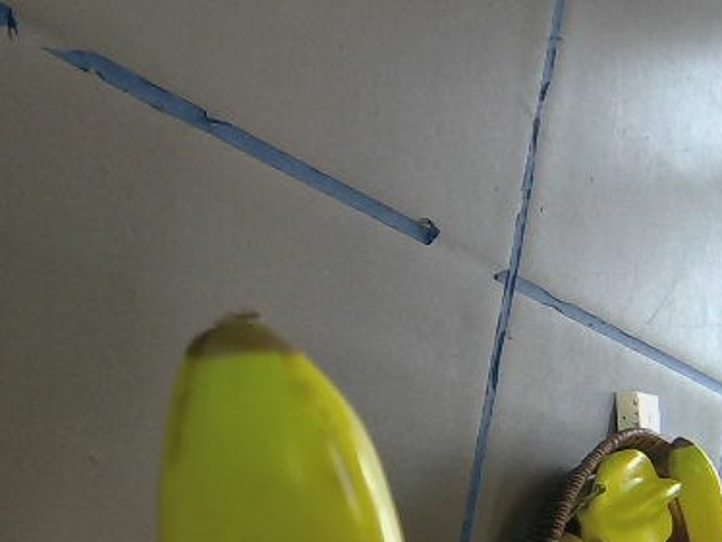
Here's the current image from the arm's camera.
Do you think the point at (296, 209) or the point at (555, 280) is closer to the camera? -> point at (296, 209)
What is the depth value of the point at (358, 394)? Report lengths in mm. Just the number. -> 505
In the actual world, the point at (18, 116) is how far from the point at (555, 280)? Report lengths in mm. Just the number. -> 417
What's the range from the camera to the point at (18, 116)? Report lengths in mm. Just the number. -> 356
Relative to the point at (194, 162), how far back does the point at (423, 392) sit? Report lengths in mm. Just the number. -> 126
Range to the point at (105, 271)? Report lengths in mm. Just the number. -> 384
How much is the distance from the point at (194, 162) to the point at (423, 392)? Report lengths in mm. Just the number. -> 212
